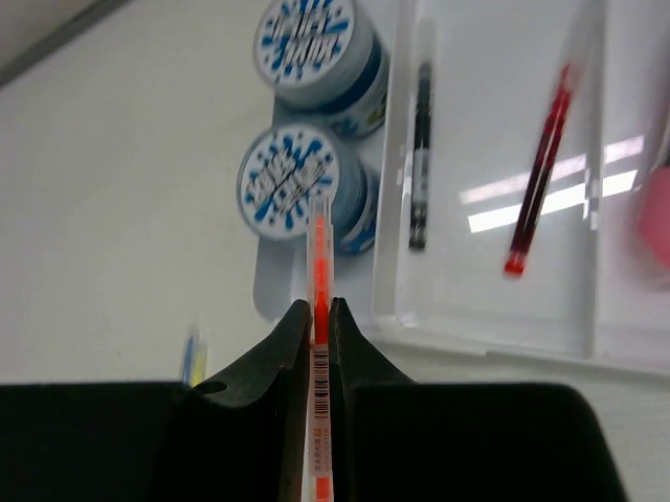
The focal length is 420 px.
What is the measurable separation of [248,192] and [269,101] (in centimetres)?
12.3

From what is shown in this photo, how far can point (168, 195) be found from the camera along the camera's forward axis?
0.345m

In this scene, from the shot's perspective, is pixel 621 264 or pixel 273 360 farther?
pixel 621 264

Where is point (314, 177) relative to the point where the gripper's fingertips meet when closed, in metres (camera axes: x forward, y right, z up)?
(0.053, -0.006, 0.057)

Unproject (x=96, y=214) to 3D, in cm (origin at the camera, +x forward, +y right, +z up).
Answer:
(38.4, -22.5, 3.7)

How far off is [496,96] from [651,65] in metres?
0.072

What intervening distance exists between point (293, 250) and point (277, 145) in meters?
0.088

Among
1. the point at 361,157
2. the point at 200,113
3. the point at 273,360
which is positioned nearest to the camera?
the point at 273,360

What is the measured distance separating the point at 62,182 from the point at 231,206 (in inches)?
8.96

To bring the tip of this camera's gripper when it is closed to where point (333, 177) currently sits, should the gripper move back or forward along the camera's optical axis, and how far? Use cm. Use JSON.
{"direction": "forward", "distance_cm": 4.8}

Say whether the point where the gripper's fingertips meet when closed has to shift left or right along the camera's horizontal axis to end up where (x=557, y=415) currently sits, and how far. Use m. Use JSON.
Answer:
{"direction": "right", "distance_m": 0.022}

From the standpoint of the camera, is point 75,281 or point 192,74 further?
point 75,281

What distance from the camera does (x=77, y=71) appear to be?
0.427m

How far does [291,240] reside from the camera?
0.204 metres

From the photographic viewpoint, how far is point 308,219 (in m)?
0.200

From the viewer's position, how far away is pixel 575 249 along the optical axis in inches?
8.14

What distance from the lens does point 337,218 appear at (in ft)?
0.662

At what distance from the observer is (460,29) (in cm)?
24.7

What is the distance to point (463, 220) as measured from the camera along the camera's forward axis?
0.766 feet

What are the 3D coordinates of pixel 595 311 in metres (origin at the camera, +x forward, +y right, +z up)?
(0.200, 0.126, -0.028)

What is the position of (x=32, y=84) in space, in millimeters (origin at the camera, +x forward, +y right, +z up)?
(463, -344, 193)

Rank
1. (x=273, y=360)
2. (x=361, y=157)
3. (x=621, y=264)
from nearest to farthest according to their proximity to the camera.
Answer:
(x=273, y=360)
(x=621, y=264)
(x=361, y=157)

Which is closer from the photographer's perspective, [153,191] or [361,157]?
[361,157]

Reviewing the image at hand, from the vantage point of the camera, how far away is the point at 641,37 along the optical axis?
8.05 inches

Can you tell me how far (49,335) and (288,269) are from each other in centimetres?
28.0

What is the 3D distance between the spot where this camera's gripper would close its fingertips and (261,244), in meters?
0.109
